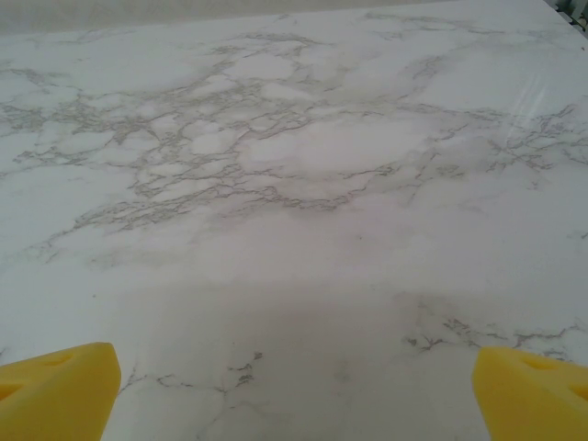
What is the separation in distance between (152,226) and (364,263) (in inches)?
4.69

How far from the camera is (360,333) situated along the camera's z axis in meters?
0.159

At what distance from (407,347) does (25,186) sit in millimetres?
248

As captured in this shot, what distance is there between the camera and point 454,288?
169 millimetres

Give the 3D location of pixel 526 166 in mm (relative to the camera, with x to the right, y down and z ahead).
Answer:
(140, -34, 215)

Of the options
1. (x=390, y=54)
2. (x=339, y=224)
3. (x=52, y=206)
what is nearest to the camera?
(x=339, y=224)

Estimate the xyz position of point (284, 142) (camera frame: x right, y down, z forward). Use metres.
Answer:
(-0.006, -0.054, 0.242)

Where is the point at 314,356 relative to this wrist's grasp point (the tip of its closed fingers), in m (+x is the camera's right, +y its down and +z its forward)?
(0.008, 0.021, 0.061)

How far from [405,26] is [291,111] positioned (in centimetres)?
16.4

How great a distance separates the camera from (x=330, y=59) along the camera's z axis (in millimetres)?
305

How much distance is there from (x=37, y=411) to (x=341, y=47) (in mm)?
327

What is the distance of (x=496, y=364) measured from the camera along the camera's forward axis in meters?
0.084

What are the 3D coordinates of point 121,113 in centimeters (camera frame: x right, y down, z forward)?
(-13.2, -8.4, 27.5)

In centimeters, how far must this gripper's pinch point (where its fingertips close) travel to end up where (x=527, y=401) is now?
5.1

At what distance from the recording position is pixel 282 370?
0.151 m

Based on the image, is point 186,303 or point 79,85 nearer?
point 186,303

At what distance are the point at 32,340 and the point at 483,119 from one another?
0.290 m

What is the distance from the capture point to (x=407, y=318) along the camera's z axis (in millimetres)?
162

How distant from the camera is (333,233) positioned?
19.3 centimetres

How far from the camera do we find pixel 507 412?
8.0cm

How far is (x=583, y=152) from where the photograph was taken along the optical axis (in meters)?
0.219

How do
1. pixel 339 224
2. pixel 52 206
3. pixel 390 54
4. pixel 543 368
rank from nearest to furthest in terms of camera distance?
pixel 543 368 → pixel 339 224 → pixel 52 206 → pixel 390 54

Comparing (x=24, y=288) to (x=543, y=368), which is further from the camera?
(x=24, y=288)

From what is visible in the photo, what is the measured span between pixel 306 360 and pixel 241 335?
0.031m

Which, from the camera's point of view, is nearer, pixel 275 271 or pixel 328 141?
pixel 275 271

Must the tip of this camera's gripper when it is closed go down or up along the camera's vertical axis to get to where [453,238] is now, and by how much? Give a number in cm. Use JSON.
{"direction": "up", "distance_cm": 2.8}

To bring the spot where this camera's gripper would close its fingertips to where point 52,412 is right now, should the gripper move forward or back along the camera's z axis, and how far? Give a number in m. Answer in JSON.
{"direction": "back", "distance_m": 0.022}
